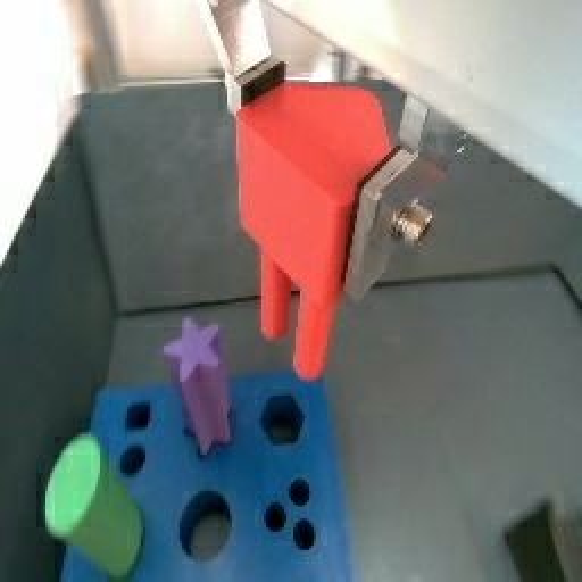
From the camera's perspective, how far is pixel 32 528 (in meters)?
0.293

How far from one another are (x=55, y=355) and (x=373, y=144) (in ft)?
1.151

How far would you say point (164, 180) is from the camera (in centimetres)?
45.2

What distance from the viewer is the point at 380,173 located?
4.09 inches

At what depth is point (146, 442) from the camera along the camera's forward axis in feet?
1.091

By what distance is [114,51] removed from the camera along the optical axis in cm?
87.2

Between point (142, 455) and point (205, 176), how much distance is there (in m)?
0.261

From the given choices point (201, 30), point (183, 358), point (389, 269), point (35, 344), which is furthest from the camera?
point (201, 30)

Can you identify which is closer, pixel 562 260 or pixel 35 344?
pixel 35 344

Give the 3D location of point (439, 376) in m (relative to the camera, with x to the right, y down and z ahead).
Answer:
(0.192, 0.077, 0.436)

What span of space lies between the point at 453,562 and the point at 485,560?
3.1cm

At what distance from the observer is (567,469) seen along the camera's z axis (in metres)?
0.382

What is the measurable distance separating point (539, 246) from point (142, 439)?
56.7 centimetres

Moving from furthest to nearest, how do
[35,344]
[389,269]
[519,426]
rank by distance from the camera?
[389,269] > [519,426] > [35,344]

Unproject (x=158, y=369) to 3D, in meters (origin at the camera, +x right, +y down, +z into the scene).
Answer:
(-0.153, 0.069, 0.430)

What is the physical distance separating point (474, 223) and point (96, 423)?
1.671ft

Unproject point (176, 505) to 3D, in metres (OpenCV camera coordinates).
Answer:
(-0.093, 0.138, 0.305)

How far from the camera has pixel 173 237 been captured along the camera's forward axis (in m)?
0.460

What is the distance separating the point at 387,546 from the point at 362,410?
109mm

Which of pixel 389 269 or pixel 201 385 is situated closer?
pixel 201 385

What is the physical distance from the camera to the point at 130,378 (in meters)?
0.423

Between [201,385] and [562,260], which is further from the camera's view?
[562,260]

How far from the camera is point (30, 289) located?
32.7 cm
